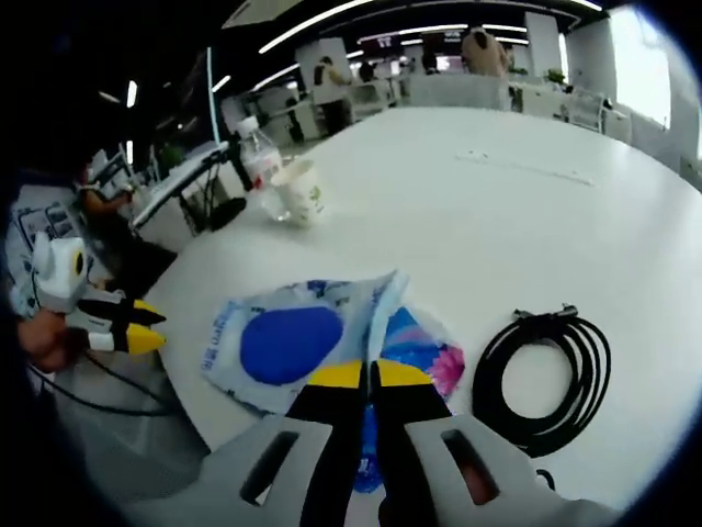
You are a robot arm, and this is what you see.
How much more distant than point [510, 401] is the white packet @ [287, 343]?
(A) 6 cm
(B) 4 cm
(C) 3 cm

A

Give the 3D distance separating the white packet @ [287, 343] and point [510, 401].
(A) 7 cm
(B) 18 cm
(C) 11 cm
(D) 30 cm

B

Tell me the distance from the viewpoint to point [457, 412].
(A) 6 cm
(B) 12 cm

B

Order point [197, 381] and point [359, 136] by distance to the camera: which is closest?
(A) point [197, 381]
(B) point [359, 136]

A

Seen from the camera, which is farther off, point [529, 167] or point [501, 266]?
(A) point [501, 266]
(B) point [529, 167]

B

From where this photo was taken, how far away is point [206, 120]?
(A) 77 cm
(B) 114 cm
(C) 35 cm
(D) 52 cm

C

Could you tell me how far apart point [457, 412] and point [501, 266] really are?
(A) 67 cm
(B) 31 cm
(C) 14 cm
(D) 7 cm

C

